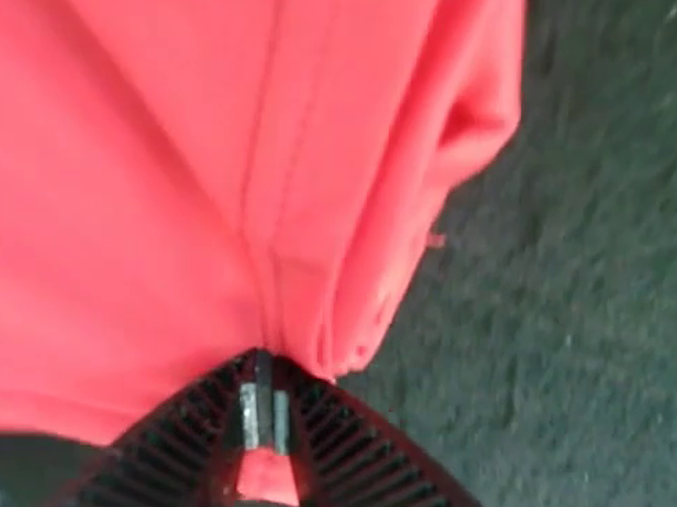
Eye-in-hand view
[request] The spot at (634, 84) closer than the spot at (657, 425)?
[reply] yes
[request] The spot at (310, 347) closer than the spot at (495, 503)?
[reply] yes
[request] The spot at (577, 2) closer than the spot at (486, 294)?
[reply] yes
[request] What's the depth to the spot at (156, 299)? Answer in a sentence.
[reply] From where the picture was taken, the spot at (156, 299) is about 12.9 centimeters away.
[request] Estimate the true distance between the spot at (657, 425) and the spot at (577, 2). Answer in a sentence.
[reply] distance from the spot at (657, 425) to the spot at (577, 2) is roughly 9.7 centimeters
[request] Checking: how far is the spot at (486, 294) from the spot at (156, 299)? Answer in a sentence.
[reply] The 3D distance between the spot at (486, 294) and the spot at (156, 299) comes to 7.0 centimeters.
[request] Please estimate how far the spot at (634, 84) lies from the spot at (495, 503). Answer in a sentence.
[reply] A string stretched from the spot at (634, 84) to the spot at (495, 503) would measure 10.3 centimeters.
